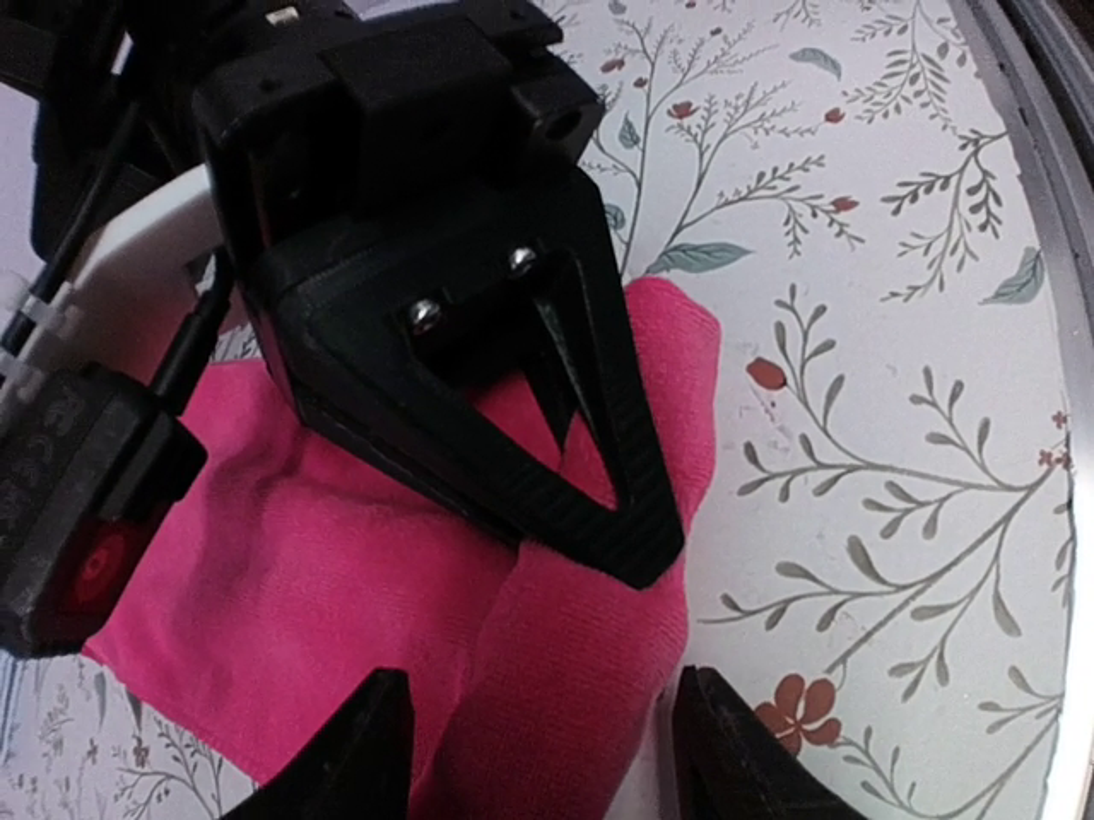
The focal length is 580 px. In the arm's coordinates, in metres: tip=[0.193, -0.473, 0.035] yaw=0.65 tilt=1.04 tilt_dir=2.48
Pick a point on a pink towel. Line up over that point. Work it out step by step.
Pink towel: pixel (301, 573)
Where the gripper would land: (543, 696)
Error right in the picture ≈ -0.078 m
Error up in the picture ≈ 0.032 m
Picture right, in the arm's axes = (cos(yaw), sin(yaw)) = (cos(0.65), sin(0.65)) = (0.796, 0.605)
Picture up, in the arm's axes = (-sin(yaw), cos(yaw)) = (-0.605, 0.796)
Move = error right · picture right + error up · picture up = -0.078 · (0.796, 0.605) + 0.032 · (-0.605, 0.796) = (-0.081, -0.022) m
New position = tip + move = (0.193, -0.473) + (-0.081, -0.022) = (0.112, -0.495) m
Distance to move = √((-0.081)² + (-0.022)²) = 0.084 m
Lined up already (within 0.02 m)? 0.084 ≥ 0.02, so no
